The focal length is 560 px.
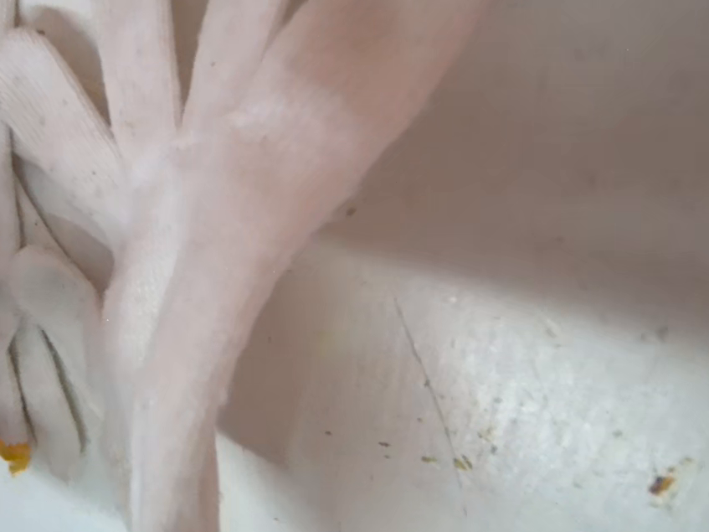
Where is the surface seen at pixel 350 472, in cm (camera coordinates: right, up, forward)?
(-0.3, -5.5, 17.0)

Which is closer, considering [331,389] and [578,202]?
[578,202]

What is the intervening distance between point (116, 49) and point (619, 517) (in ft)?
0.52

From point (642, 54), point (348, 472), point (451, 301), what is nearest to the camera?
point (642, 54)

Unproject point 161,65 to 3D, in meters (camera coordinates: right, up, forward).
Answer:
(-0.050, 0.049, 0.141)

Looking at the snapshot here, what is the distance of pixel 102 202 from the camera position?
15.9 centimetres

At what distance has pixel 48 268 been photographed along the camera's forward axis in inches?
6.97

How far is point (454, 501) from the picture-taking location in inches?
6.40

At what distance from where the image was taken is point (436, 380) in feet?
0.51

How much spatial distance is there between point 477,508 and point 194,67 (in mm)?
130

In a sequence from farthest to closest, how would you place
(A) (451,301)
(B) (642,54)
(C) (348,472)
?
(C) (348,472) → (A) (451,301) → (B) (642,54)

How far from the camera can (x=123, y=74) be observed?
0.14 meters

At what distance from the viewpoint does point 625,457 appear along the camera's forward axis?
0.15 meters

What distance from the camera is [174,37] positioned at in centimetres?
14.8

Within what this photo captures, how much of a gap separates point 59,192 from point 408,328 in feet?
0.40

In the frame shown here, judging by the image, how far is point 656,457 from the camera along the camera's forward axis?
0.15m

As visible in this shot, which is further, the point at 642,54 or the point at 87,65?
the point at 87,65

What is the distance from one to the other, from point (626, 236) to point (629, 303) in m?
0.01

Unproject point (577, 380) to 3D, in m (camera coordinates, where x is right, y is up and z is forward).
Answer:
(0.045, -0.023, 0.146)

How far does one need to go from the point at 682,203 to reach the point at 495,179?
0.101 feet

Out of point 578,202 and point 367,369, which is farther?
point 367,369

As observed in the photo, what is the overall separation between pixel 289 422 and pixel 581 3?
117 millimetres

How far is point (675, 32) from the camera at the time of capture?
0.411ft
